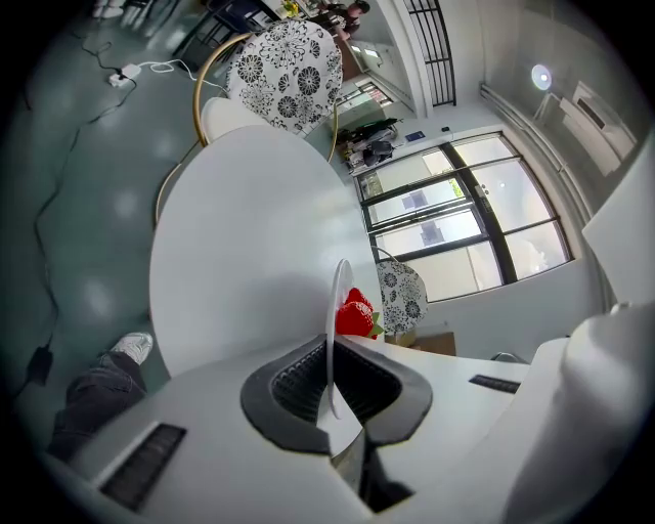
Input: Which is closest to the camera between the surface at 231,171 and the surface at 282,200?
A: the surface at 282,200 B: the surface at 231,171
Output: B
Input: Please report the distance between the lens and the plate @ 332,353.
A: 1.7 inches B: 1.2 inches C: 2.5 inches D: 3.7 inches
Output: D
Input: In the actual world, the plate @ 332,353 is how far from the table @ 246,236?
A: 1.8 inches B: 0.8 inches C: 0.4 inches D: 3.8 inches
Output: D
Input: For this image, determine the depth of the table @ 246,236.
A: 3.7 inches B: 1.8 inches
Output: A
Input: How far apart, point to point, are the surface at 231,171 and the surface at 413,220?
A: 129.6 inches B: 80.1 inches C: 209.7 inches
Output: A
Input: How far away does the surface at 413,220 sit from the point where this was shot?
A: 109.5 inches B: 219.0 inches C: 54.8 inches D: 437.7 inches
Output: A
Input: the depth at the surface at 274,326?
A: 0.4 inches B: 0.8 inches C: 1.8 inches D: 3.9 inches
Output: D
